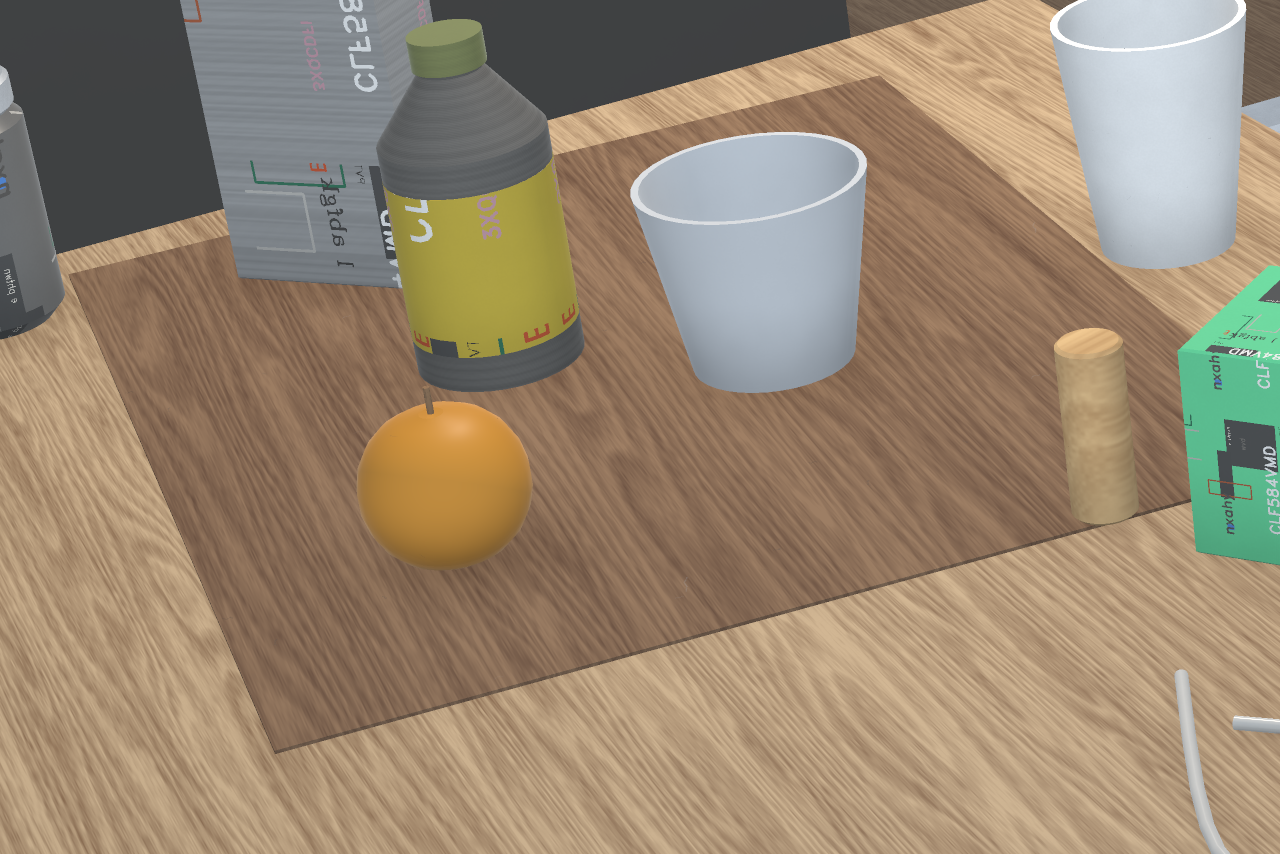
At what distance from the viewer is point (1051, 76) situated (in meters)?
1.664

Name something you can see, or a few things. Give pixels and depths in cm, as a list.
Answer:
- cylinder (1096,426): 124.1 cm

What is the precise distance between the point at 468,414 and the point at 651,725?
6.19 inches

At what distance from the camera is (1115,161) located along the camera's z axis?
1.432 metres

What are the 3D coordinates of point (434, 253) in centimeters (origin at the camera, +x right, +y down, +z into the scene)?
(-8.0, -6.7, 141.5)

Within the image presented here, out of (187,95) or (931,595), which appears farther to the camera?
(187,95)

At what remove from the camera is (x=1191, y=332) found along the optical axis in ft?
4.570

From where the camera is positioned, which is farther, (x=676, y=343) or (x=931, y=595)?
(x=676, y=343)

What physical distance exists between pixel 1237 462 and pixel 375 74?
454mm

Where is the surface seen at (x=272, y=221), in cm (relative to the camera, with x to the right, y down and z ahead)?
(-15.8, -8.8, 156.0)

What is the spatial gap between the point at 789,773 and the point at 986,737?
0.063 metres

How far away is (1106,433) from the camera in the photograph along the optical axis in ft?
4.075

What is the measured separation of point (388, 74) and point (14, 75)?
1.462 ft

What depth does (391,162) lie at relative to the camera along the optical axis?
1409mm

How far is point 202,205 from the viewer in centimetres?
194.6

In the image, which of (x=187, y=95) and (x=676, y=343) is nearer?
(x=676, y=343)

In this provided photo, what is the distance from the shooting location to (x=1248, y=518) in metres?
1.212

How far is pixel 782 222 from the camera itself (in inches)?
53.32
